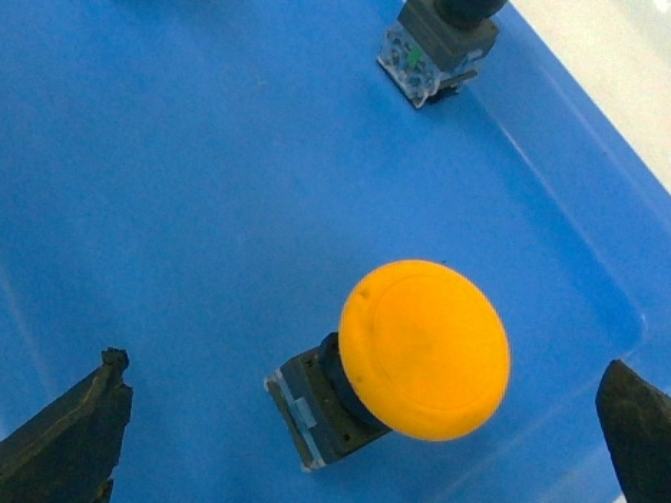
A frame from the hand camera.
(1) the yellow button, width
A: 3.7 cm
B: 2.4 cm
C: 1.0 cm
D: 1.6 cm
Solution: A
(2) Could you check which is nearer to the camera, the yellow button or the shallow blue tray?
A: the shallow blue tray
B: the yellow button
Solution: B
